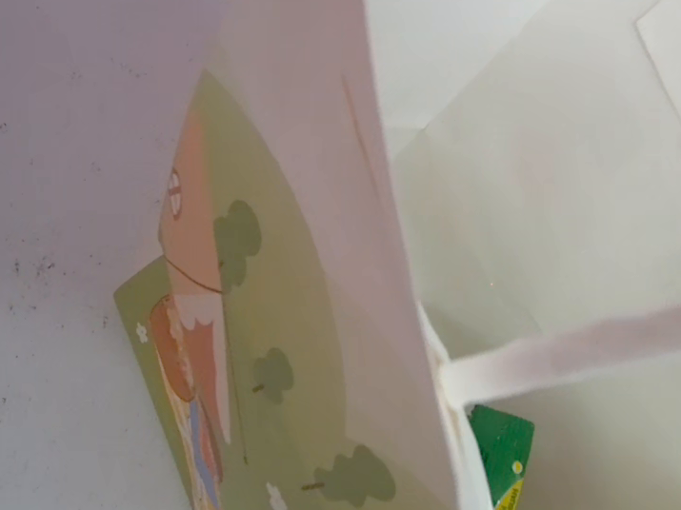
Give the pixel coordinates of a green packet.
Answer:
(504,459)

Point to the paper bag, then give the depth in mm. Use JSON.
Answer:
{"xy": [588, 43], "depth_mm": 177}

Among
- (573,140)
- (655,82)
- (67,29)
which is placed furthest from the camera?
(67,29)

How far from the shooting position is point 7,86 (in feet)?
1.07

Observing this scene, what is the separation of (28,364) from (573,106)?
9.48 inches

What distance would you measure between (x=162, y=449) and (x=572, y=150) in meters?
0.21

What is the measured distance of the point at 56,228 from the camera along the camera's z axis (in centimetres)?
31.5

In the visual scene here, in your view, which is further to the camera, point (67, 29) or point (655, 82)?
point (67, 29)

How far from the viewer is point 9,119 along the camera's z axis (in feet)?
1.06

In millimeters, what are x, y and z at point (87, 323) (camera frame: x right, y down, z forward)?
(-106, 28, 307)

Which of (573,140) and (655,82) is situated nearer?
(655,82)

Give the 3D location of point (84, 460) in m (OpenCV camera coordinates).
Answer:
(-0.102, 0.080, 0.292)

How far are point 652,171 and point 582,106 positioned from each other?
29mm

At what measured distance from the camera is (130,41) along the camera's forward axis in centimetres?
34.9

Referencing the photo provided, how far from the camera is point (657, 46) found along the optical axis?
16.2 centimetres

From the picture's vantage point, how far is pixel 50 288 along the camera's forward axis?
307 mm

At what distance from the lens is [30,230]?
0.31 m

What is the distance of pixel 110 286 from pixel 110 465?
0.07 metres

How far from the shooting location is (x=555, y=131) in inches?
7.87
